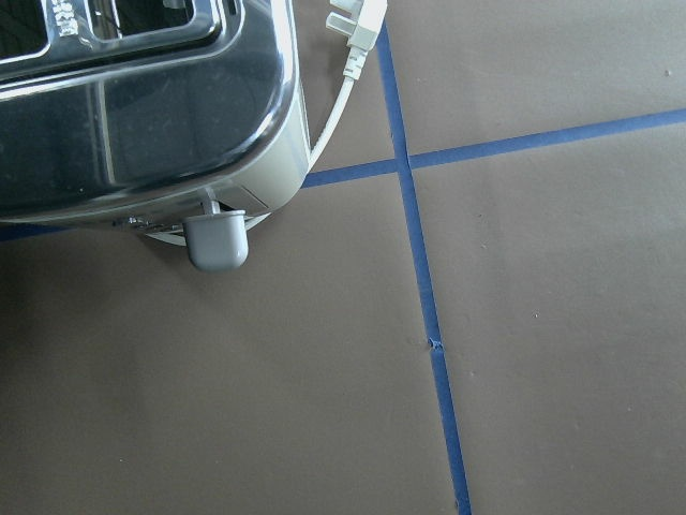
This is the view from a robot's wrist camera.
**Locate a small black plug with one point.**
not in view

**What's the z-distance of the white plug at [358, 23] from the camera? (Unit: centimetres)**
32.6

